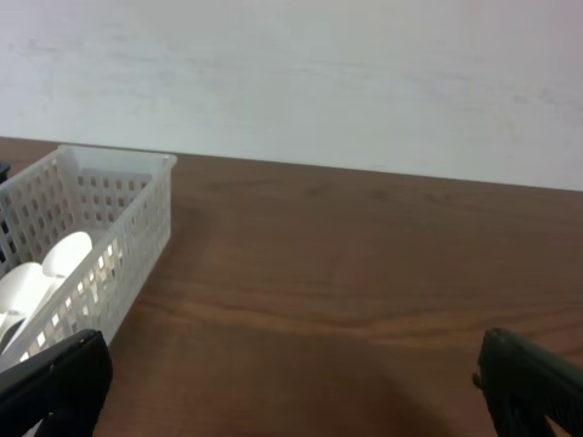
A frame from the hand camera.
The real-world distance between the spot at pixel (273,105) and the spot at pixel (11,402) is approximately 21.6 in.
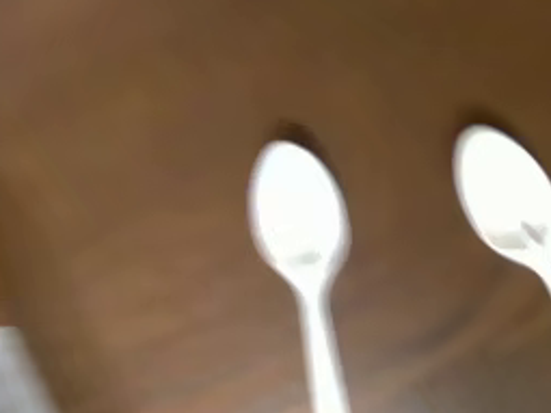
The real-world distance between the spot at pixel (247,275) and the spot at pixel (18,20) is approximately 6.6 in.
